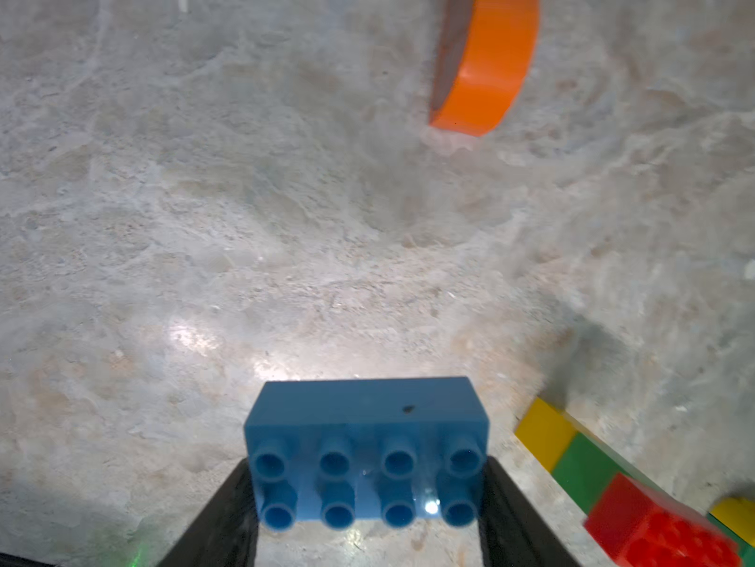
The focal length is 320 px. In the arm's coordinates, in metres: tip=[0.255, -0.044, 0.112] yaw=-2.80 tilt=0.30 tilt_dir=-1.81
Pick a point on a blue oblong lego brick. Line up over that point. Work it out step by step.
Blue oblong lego brick: at (365, 457)
Where the gripper would land: (368, 470)
Gap right in the image ≈ -0.002 m
Gap up in the image ≈ 0.012 m
Image right, in the arm's axes = (cos(yaw), sin(yaw)) = (cos(-2.80), sin(-2.80)) = (-0.942, -0.335)
Image up, in the arm's axes = (-sin(yaw), cos(yaw)) = (0.335, -0.942)
Move = gap right · image right + gap up · image up = -0.002 · (-0.942, -0.335) + 0.012 · (0.335, -0.942) = (0.006, -0.011) m
New position = tip + move = (0.255, -0.044) + (0.006, -0.011) = (0.261, -0.055) m
Length of the move = √(0.006² + (-0.011)²) = 0.013 m
Lined up before moving (within 0.02 m)? 0.013 < 0.02, so yes
